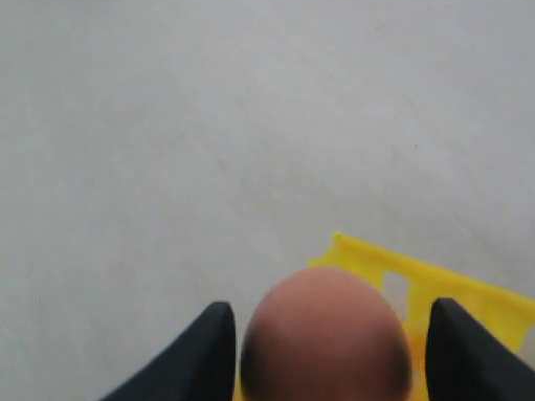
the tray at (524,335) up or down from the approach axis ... down
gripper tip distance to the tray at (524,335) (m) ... 0.093
